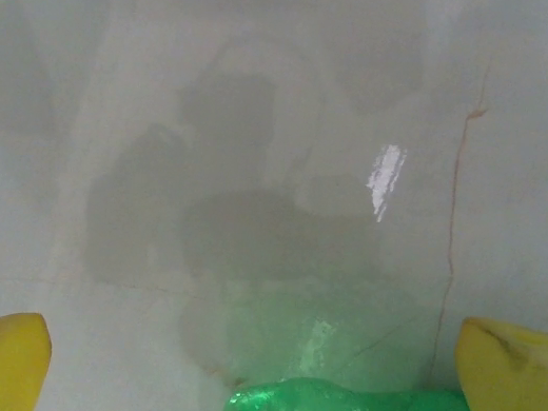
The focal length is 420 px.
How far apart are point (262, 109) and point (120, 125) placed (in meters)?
0.044

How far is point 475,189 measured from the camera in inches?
5.57

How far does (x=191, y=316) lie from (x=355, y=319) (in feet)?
0.185

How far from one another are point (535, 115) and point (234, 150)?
9.9 cm

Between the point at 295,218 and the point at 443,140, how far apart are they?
0.177 ft

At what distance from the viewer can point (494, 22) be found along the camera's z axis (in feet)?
0.427

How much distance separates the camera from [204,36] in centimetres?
12.1

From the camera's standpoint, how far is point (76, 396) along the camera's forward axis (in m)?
0.141

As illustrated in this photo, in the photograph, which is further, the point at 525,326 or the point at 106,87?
the point at 525,326

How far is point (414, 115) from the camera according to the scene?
0.439 feet

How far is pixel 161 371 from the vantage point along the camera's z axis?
0.469ft

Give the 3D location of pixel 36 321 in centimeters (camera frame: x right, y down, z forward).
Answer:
(-5.2, 2.5, 8.8)

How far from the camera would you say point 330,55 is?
0.415 ft

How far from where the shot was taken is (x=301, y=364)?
0.148 meters

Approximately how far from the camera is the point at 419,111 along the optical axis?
134mm

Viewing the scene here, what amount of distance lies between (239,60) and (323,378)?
0.369 ft

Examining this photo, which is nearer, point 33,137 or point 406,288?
point 33,137

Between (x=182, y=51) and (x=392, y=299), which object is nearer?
(x=182, y=51)

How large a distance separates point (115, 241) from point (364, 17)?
105mm

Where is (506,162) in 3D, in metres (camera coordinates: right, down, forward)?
(0.077, -0.014, 0.141)

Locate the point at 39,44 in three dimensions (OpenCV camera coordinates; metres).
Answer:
(-0.069, -0.048, 0.116)
